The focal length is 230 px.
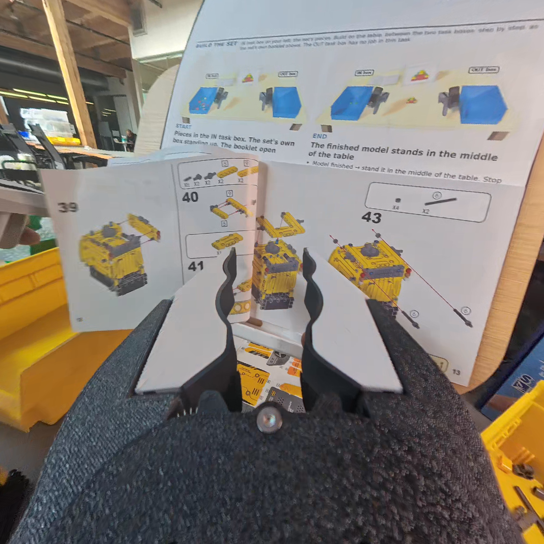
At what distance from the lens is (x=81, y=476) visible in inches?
1.81

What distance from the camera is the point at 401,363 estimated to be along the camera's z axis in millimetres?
68

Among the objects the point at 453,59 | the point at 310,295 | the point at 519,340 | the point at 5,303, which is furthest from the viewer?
the point at 519,340

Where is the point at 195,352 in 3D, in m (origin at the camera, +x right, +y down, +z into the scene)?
(-0.024, 0.025, 0.071)

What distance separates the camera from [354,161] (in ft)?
0.554

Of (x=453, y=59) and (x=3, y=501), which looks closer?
(x=453, y=59)

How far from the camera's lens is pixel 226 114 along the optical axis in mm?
201

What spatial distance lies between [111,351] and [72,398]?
6.0 cm

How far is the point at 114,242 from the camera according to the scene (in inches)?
6.79

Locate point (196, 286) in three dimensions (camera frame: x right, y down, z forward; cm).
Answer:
(-3.3, 0.6, 9.9)

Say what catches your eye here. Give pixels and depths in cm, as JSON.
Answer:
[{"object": "large printed sheet", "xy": [353, 118], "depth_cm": 16.9}, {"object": "sticker sheet", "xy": [271, 376], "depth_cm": 31.5}]

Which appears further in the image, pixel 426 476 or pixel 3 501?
pixel 3 501

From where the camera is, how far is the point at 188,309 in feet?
0.285

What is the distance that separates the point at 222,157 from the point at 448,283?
175mm

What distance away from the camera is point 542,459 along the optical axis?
235mm

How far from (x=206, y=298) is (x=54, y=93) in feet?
25.327

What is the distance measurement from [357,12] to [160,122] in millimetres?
189

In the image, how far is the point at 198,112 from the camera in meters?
0.209
